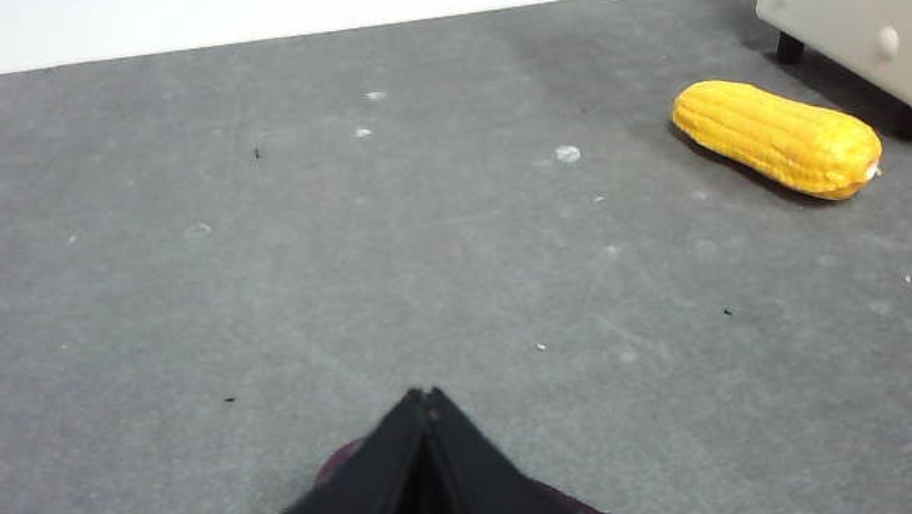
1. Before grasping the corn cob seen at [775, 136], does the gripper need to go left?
No
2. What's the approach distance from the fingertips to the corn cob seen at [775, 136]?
Estimated 11 inches.
